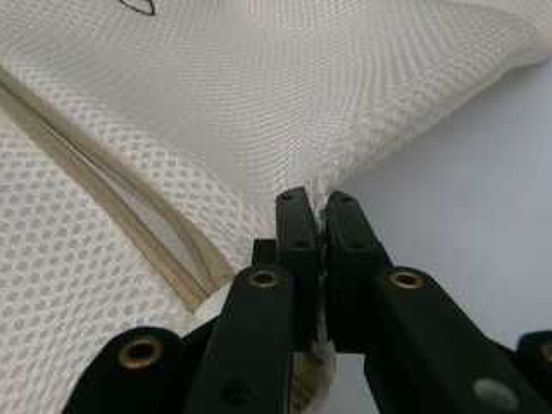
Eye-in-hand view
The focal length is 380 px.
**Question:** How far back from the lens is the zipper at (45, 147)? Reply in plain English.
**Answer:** The distance between the camera and the zipper at (45, 147) comes out to 15.1 centimeters.

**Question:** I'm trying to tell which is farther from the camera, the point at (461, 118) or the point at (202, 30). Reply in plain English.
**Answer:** Between the point at (461, 118) and the point at (202, 30), the object deeper in the scene is the point at (202, 30).

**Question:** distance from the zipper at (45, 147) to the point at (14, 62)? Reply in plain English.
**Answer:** The straight-line distance between the zipper at (45, 147) and the point at (14, 62) is 6.4 centimeters.

